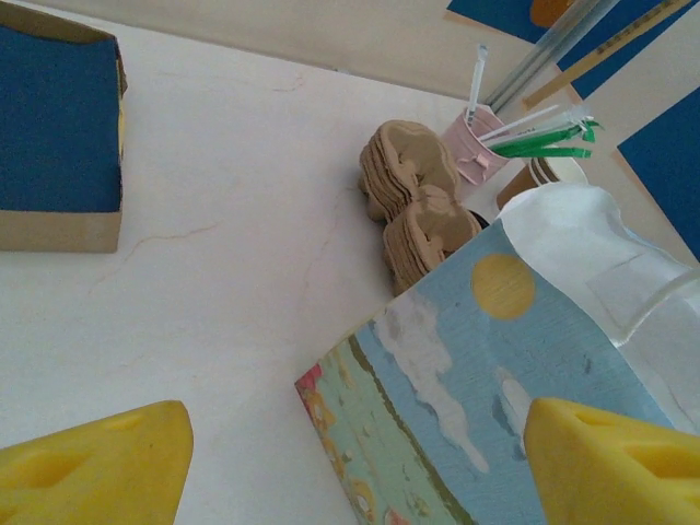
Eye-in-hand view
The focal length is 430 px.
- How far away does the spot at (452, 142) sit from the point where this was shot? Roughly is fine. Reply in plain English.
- 560 mm, roughly.
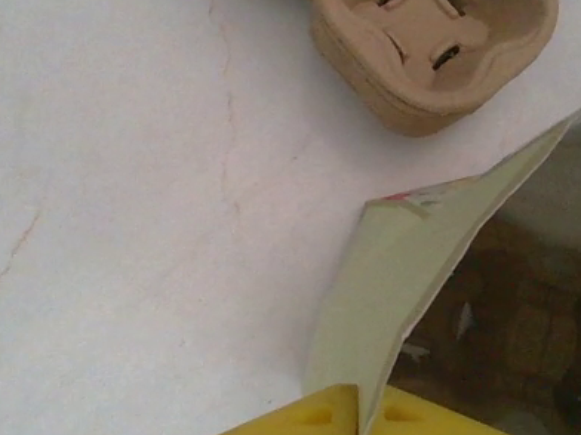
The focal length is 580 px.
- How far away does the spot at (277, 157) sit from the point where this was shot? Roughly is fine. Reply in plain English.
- 341 mm, roughly.
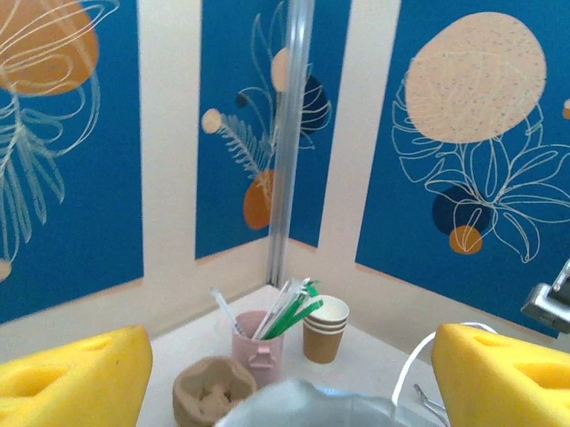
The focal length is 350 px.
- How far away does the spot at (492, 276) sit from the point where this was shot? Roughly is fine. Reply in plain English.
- 683 mm, roughly.
